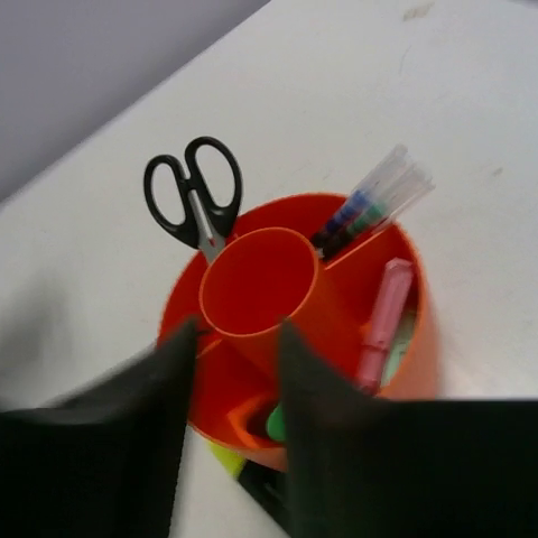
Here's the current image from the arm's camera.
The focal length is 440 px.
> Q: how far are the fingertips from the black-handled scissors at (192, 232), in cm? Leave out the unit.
13.7
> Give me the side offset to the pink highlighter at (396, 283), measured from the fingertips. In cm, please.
right by 7.7
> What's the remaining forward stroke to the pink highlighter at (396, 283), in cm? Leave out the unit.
5.7
